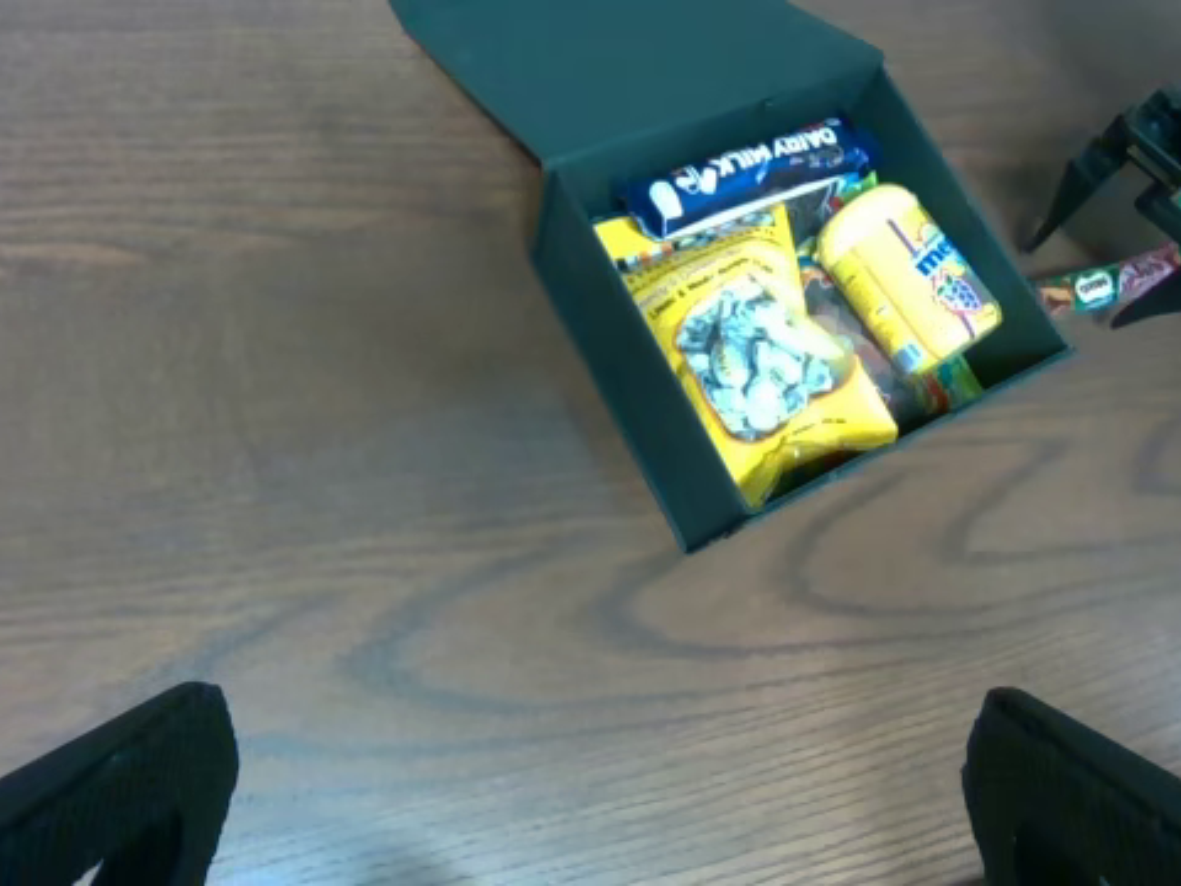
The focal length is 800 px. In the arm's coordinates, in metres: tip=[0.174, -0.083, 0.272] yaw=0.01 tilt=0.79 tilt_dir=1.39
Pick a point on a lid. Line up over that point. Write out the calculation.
Lid: at (591, 72)
Where the gripper would land: (469, 712)
Error right in the image ≈ 0.048 m
Error up in the image ≈ 0.352 m
Image right, in the arm's axes = (cos(yaw), sin(yaw)) = (cos(0.01), sin(0.01)) = (1.000, 0.010)
Image up, in the arm's axes = (-sin(yaw), cos(yaw)) = (-0.010, 1.000)
Move = error right · image right + error up · image up = 0.048 · (1.000, 0.010) + 0.352 · (-0.010, 1.000) = (0.044, 0.352) m
Target = tip + move = (0.174, -0.083) + (0.044, 0.352) = (0.218, 0.269) m
Length of the move = √(0.044² + 0.352²) = 0.355 m
Lined up to begin with (within 0.02 m)? 0.355 ≥ 0.02, so no
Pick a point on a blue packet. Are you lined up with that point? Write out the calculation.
Blue packet: at (682, 200)
Where the gripper would land: (469, 712)
Error right in the image ≈ 0.088 m
Error up in the image ≈ 0.244 m
Image right, in the arm's axes = (cos(yaw), sin(yaw)) = (cos(0.01), sin(0.01)) = (1.000, 0.010)
Image up, in the arm's axes = (-sin(yaw), cos(yaw)) = (-0.010, 1.000)
Move = error right · image right + error up · image up = 0.088 · (1.000, 0.010) + 0.244 · (-0.010, 1.000) = (0.086, 0.245) m
Target = tip + move = (0.174, -0.083) + (0.086, 0.245) = (0.260, 0.162) m
Length of the move = √(0.086² + 0.245²) = 0.260 m
Lined up (within 0.02 m)? 0.260 ≥ 0.02, so no
